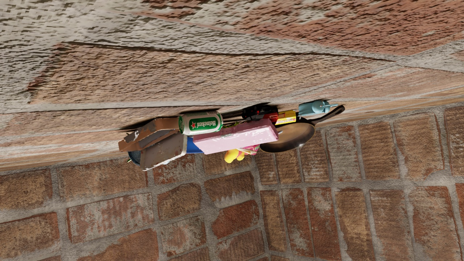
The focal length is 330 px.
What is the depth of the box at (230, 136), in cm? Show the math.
Edges: (194, 144), (276, 128)
Real size ~ 24.3 cm
Size in pixels = sqrt((276 - 194)**2 + (144 - 128)**2) = 84 px
Distance from the camera = focal length * real size / size in pixels = 330 * 24.3 / 84 = 95.5 cm
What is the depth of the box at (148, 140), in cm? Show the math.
Edges: (118, 147), (178, 118)
Real size ~ 17.6 cm
Size in pixels = sqrt((178 - 118)**2 + (147 - 118)**2) = 67 px
Distance from the camera = focal length * real size / size in pixels = 330 * 17.6 / 67 = 86.7 cm
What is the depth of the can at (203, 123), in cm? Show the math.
Edges: (178, 125), (222, 120)
Real size ~ 10.7 cm
Size in pixels = sqrt((222 - 178)**2 + (125 - 120)**2) = 44 px
Distance from the camera = focal length * real size / size in pixels = 330 * 10.7 / 44 = 80.2 cm
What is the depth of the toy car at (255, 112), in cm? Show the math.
Edges: (241, 116), (273, 107)
Real size ~ 8.5 cm
Size in pixels = sqrt((273 - 241)**2 + (116 - 107)**2) = 33 px
Distance from the camera = focal length * real size / size in pixels = 330 * 8.5 / 33 = 85.0 cm
